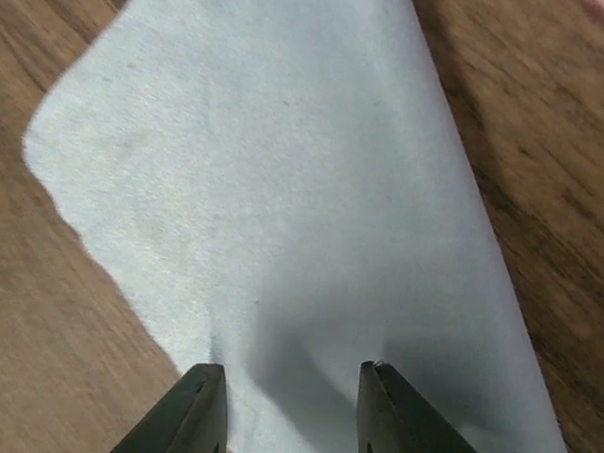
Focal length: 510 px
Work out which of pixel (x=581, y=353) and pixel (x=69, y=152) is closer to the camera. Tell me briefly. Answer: Pixel (x=581, y=353) and pixel (x=69, y=152) differ in depth, and the closer of them is pixel (x=581, y=353).
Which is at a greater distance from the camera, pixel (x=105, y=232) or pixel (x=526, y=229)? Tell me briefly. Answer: For pixel (x=105, y=232) versus pixel (x=526, y=229), the deeper object is pixel (x=105, y=232).
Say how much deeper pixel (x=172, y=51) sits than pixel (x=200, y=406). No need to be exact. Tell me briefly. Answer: The range offset of pixel (x=172, y=51) beyond pixel (x=200, y=406) is 24mm.
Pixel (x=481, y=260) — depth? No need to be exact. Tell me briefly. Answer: The camera sees pixel (x=481, y=260) at a depth of 93mm.
